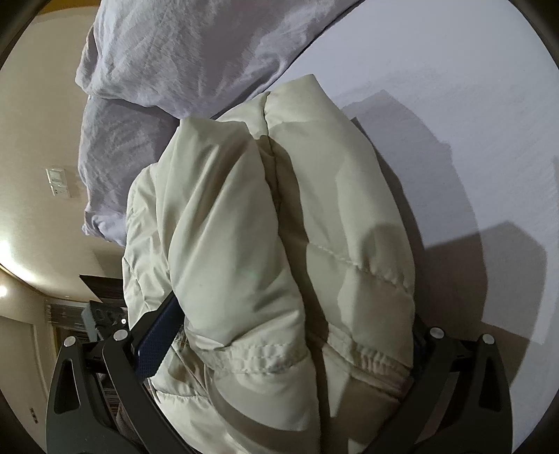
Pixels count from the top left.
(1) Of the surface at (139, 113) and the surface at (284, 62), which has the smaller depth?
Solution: The surface at (284, 62).
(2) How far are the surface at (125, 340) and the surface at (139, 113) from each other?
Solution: 42.2 centimetres.
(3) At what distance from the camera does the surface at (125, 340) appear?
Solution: 6.1 centimetres.
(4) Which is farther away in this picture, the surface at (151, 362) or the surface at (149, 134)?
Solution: The surface at (149, 134).
